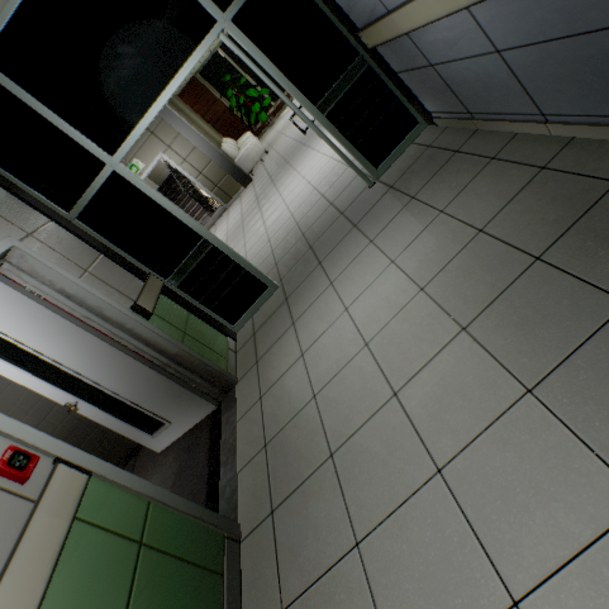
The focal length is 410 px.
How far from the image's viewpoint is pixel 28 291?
3.12 metres

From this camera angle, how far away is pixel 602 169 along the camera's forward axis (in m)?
1.98

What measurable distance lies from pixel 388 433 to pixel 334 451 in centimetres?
37

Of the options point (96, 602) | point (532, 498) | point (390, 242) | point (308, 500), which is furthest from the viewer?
point (390, 242)

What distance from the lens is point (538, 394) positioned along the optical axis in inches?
64.2

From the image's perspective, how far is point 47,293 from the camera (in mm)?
3133

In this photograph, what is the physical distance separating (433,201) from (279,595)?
261cm

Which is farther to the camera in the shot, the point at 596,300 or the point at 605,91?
the point at 605,91

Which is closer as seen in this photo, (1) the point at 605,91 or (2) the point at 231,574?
(1) the point at 605,91

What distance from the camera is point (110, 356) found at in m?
3.46

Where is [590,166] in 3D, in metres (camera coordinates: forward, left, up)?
(2.05, -1.50, 0.73)

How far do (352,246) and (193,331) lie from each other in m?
1.75

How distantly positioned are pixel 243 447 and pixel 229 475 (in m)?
0.20

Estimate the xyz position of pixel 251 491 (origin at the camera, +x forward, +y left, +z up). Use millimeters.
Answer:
(2721, 337, -1179)

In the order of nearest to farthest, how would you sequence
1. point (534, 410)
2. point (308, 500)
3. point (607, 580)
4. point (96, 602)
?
point (607, 580) → point (534, 410) → point (96, 602) → point (308, 500)

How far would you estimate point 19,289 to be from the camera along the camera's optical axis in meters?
3.08

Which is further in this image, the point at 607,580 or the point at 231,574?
the point at 231,574

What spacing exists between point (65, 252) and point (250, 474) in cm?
235

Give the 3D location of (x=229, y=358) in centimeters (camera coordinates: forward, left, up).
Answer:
(408, 73, -52)

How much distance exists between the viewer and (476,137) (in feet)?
10.1

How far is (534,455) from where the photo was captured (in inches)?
60.0

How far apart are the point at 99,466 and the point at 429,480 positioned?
1.64 meters

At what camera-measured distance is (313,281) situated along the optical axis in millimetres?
3853
